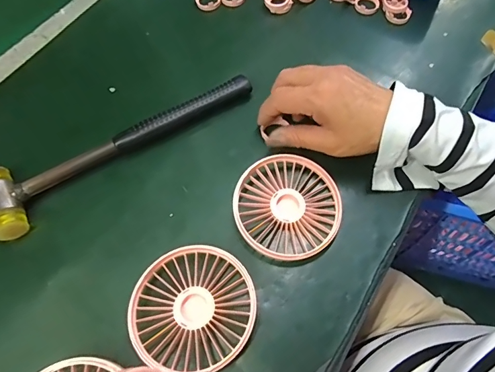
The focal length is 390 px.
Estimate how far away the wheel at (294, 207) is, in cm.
32.5
